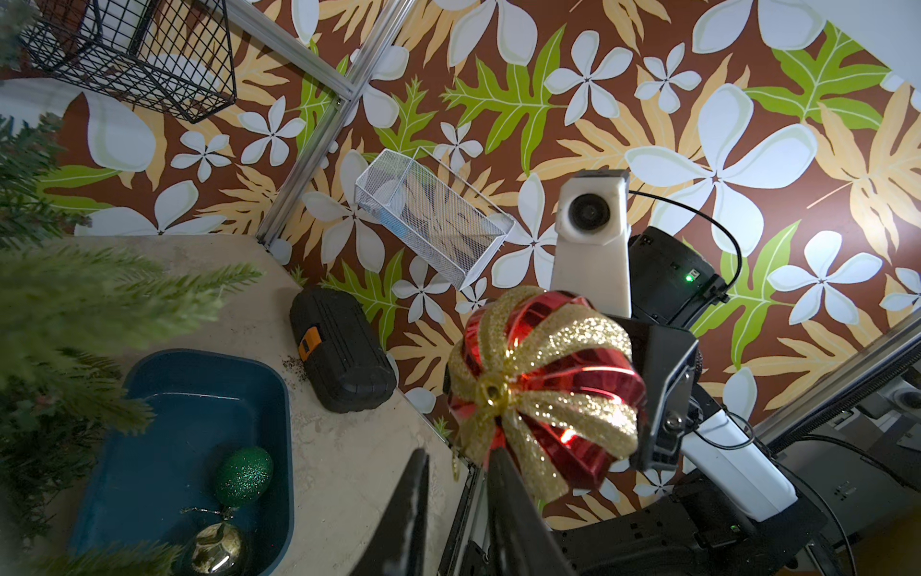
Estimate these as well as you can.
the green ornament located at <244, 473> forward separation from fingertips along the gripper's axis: 17 centimeters
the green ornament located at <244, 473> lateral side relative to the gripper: left
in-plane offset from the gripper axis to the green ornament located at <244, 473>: left: 24 centimeters, then down: 25 centimeters
